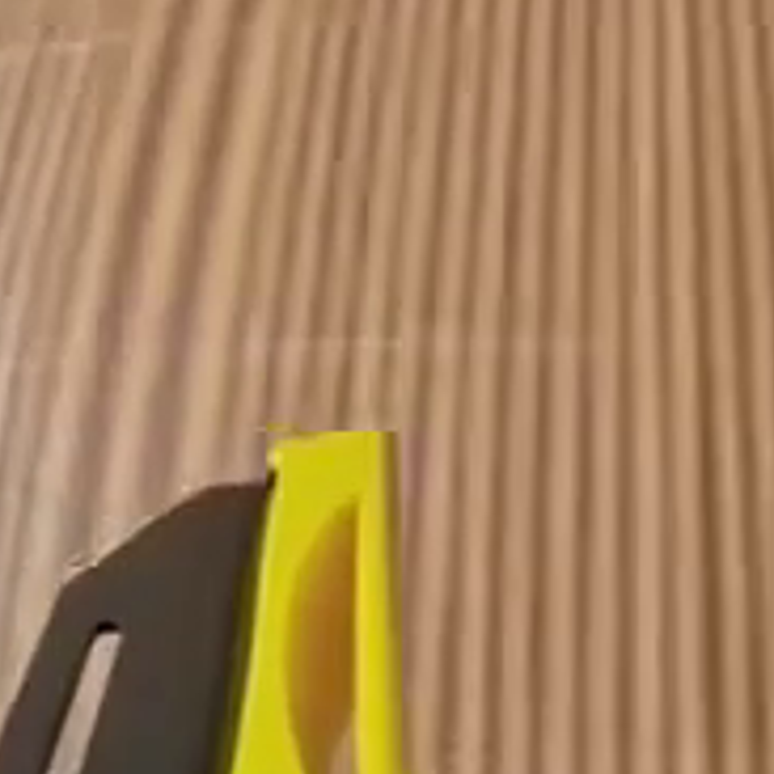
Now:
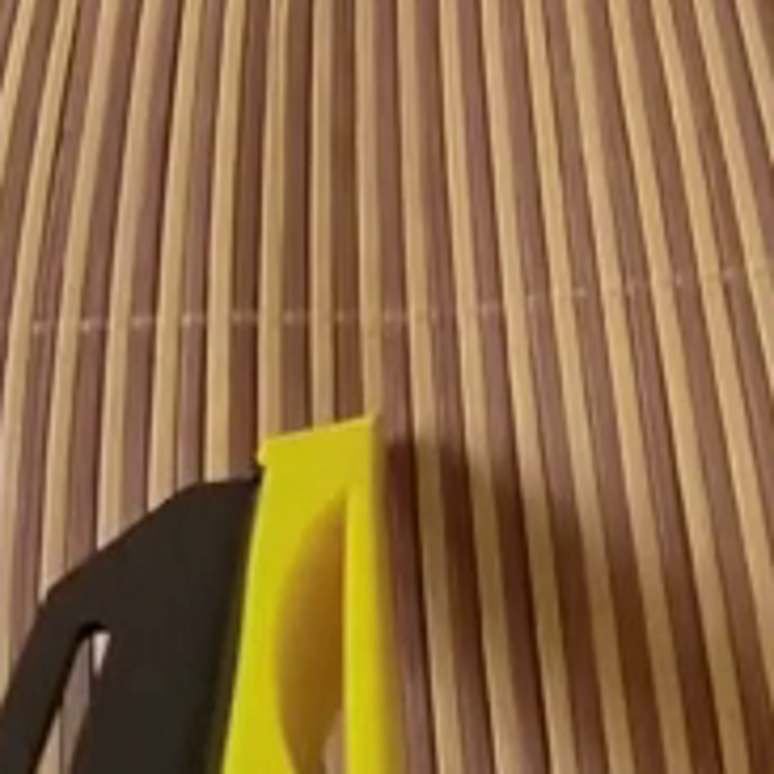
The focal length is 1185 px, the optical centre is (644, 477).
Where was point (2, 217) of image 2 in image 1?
[638, 220]
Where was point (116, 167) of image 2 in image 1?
[731, 189]
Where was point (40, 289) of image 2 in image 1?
[681, 281]
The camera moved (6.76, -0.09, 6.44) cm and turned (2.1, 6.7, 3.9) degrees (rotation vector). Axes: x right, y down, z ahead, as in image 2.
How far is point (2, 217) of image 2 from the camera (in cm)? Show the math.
In image 1: (638, 220)
Lens distortion: too large to triangulate
Depth ≈ 16.5 cm
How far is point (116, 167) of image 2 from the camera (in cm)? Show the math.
In image 1: (731, 189)
Lens distortion: too large to triangulate
Depth ≈ 16.9 cm
